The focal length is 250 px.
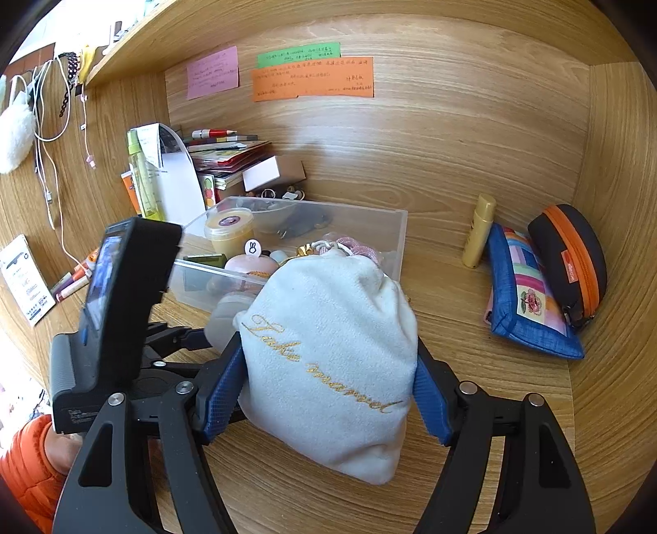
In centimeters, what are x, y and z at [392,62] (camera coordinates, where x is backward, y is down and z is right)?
(-24.0, -27.9, 9.0)

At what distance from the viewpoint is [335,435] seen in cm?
8.6

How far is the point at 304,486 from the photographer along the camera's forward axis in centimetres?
13.0

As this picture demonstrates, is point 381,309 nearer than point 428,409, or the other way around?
point 428,409

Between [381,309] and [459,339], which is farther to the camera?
[459,339]

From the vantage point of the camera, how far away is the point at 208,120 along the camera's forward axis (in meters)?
0.404

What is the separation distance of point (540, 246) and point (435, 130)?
19.8cm

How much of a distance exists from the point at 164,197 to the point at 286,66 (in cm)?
31.8

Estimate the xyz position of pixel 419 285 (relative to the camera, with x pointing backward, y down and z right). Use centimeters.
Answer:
(-29.4, 1.5, 11.6)

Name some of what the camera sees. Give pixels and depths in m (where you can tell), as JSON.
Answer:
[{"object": "white drawstring pouch", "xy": [329, 361], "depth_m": 0.091}, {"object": "orange zip", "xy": [571, 262]}, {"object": "orange sleeve", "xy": [25, 464]}]

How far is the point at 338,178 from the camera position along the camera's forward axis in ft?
1.245

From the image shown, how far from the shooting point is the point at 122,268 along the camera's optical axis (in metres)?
0.083

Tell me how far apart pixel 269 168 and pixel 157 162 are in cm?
17.1

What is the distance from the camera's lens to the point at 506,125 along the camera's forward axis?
0.223m

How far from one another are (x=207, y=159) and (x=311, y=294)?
0.329m

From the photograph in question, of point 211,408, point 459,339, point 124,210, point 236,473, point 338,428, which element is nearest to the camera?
point 211,408

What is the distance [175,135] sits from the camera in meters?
0.275

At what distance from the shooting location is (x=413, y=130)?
291mm
